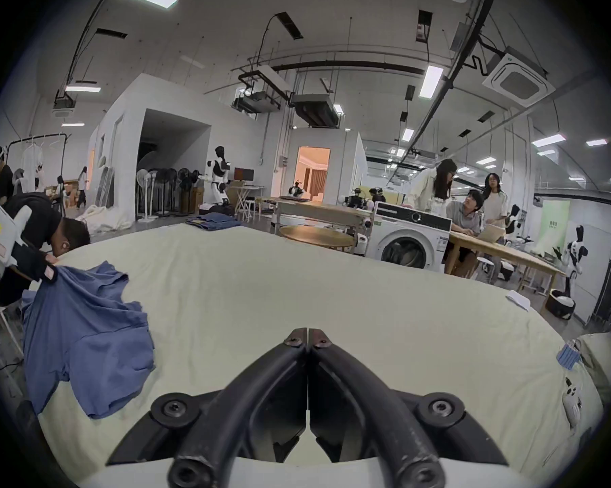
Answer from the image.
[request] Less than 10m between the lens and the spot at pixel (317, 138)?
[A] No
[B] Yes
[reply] B
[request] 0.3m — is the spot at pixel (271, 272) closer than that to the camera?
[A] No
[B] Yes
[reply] A
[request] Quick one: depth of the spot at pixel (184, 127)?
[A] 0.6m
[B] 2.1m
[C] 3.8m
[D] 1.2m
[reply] C
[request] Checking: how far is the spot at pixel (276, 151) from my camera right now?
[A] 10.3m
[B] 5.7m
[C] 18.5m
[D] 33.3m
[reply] B
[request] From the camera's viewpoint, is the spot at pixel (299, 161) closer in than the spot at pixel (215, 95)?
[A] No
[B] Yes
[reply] A
